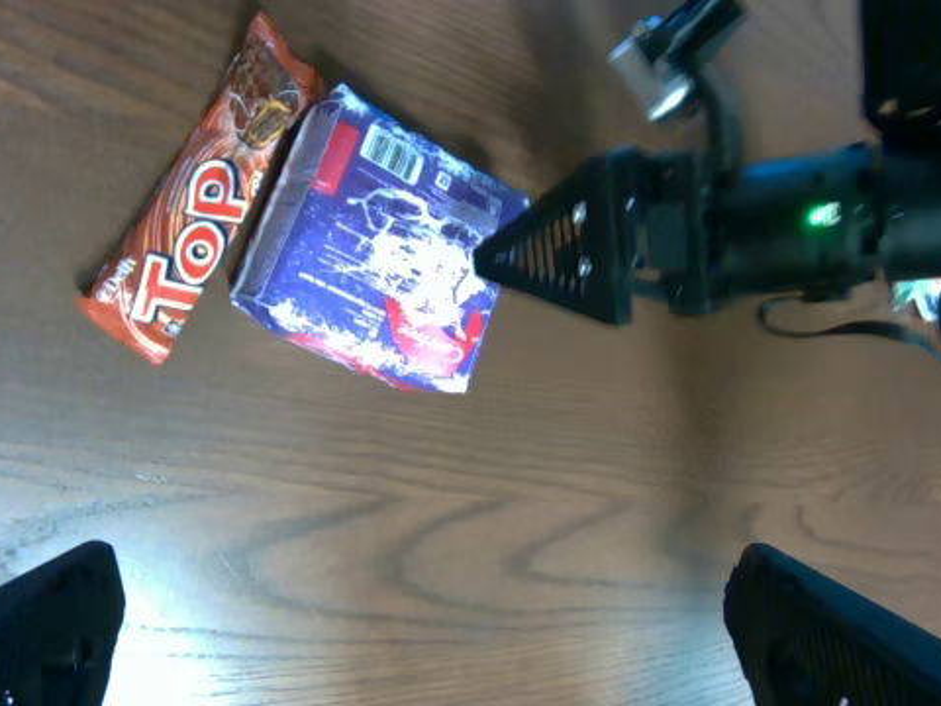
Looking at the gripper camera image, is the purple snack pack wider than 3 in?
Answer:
Yes.
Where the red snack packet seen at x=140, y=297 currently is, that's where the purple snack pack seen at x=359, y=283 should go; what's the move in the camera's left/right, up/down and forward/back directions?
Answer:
Left by 4.1 in / down by 0.3 in / back by 0.5 in.
